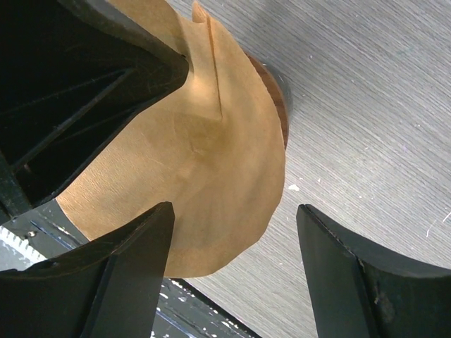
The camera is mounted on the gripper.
The straight-line distance between the gripper tips and the brown paper coffee filter seen at <161, 154> is 2 in.
